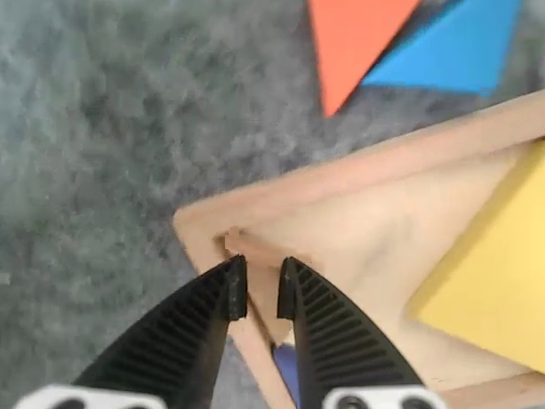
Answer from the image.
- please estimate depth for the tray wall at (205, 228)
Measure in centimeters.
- 12.5 centimeters or so.
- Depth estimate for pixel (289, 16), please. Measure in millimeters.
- It's about 108 millimeters away.
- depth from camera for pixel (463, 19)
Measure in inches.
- Depth: 3.9 inches.
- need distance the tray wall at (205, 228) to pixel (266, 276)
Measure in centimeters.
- It comes to 2.8 centimeters.
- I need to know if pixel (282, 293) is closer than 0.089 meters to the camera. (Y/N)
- N.
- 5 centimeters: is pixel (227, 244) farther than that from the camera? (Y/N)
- Y.
